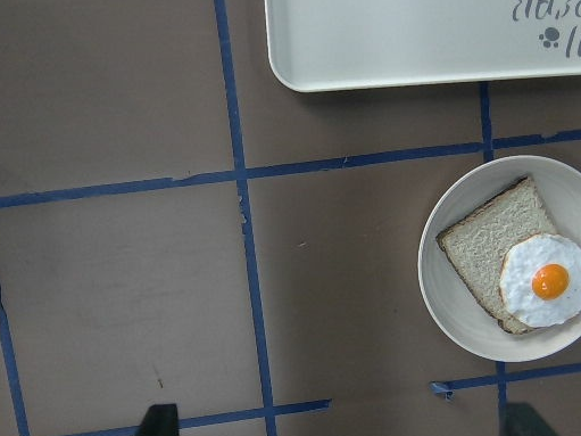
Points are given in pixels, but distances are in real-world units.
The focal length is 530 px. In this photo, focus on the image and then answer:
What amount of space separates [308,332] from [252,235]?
0.370 ft

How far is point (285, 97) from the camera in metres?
0.50

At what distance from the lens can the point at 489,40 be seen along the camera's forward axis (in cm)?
50.2

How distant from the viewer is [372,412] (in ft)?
1.76

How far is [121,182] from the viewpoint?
49.7cm

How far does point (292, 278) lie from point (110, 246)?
6.95 inches

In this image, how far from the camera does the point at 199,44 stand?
1.604 feet

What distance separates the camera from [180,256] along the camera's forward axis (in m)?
0.51

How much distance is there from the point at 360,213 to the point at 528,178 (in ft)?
0.53

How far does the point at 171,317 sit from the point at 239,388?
9.9 centimetres

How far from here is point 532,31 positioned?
50.4 cm

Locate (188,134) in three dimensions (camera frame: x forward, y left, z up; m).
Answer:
(0.497, 0.096, 0.078)

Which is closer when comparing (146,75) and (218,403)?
(146,75)

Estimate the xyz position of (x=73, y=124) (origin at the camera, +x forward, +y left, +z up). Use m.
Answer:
(0.490, 0.200, 0.086)

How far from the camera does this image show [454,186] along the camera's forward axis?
488mm

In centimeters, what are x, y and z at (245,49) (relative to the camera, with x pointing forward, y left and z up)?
(49.2, 4.2, 15.6)

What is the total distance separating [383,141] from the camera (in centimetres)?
50.8

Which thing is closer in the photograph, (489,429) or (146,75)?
(146,75)

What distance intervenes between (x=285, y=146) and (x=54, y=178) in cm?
21.8

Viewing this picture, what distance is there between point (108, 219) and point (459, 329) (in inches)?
14.00
